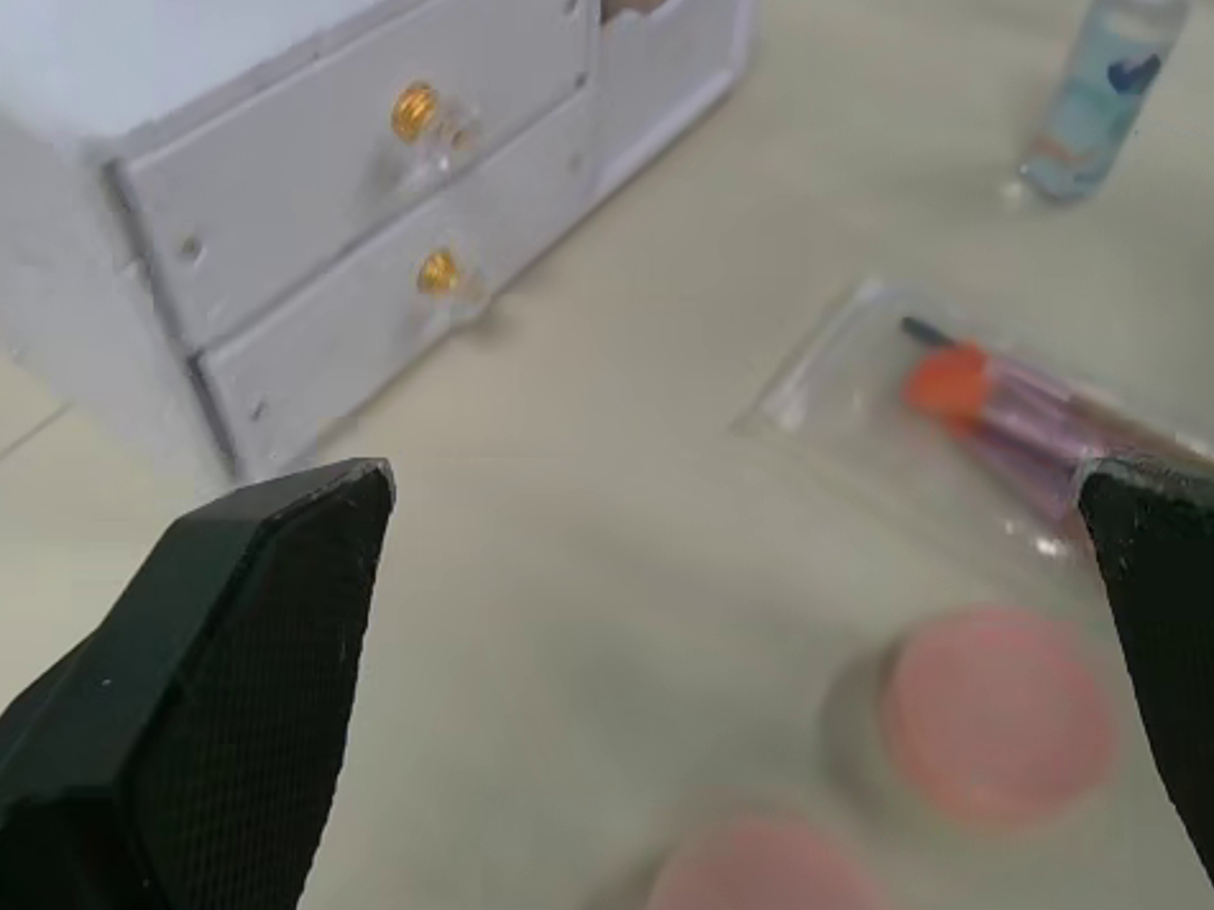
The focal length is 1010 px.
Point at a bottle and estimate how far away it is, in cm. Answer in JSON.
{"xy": [1141, 6], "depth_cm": 34.8}
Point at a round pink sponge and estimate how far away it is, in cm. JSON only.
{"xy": [998, 724], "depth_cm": 25.4}
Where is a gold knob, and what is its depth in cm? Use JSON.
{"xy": [415, 111], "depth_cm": 24.6}
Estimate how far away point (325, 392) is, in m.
0.28
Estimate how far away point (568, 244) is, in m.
0.38
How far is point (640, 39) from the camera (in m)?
0.35
